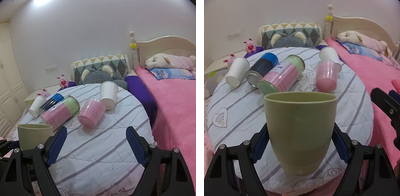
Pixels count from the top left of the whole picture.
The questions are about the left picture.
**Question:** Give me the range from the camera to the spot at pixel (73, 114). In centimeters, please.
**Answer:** 32.1 cm.

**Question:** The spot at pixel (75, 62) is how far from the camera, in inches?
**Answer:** 46.5 in.

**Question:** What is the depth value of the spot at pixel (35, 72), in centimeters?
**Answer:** 139.8 cm.

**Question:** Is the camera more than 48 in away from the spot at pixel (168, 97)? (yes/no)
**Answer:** No.

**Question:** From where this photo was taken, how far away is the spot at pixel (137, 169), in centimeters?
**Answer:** 13.2 cm.

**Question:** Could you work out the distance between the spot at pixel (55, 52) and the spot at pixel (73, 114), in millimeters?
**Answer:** 1265 mm.

